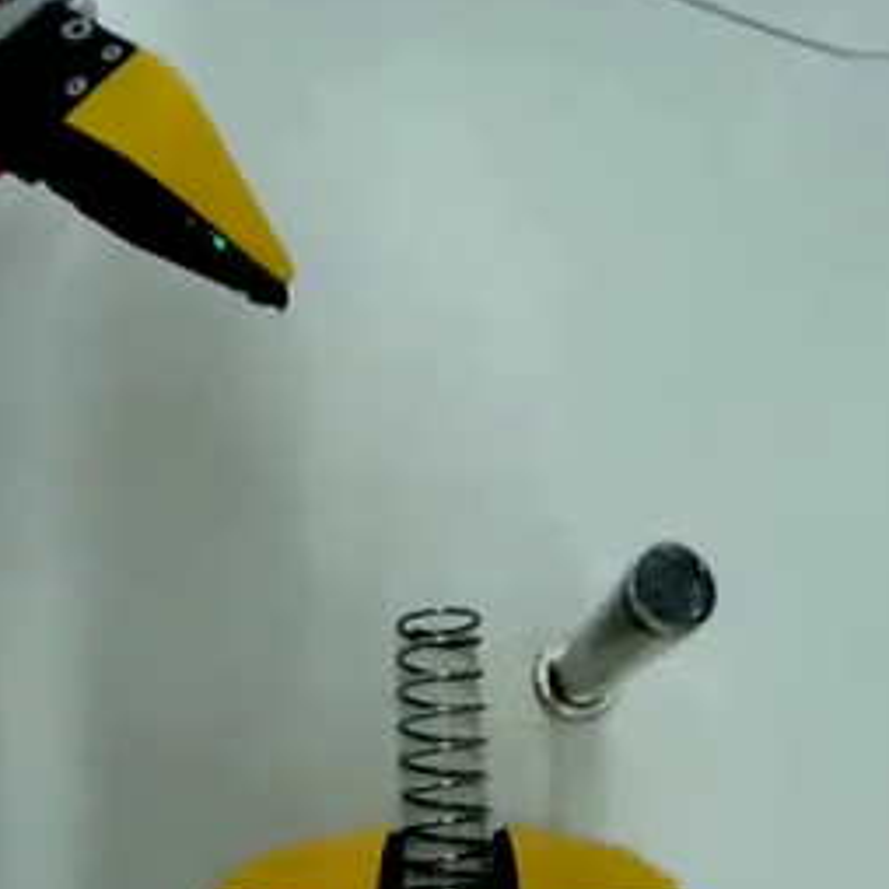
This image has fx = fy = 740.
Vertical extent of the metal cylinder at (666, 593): 57 mm
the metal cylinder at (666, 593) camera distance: 84 mm
